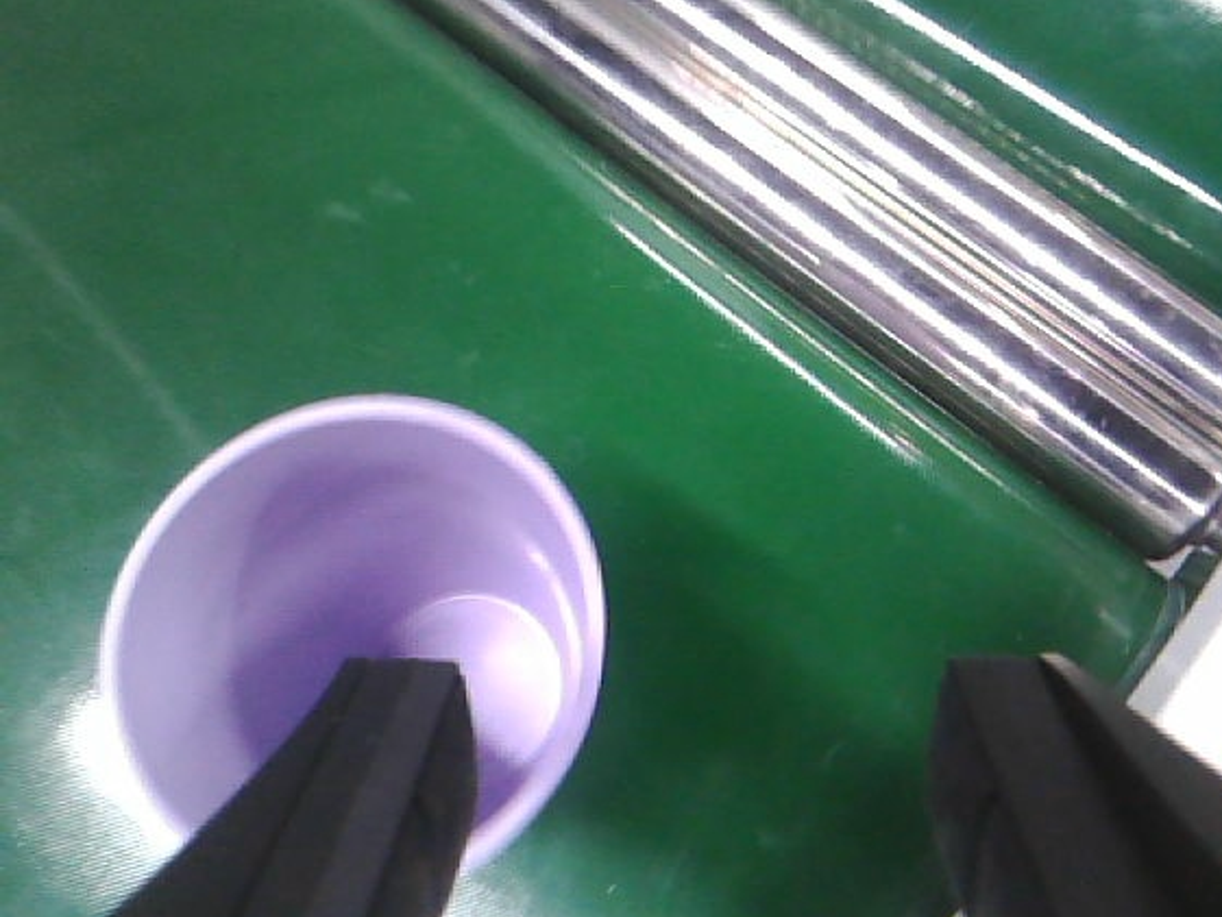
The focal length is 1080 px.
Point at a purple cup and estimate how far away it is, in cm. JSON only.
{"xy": [364, 526], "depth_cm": 22.1}
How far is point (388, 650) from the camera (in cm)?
26.3
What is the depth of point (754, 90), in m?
0.324
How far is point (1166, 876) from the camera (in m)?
0.078
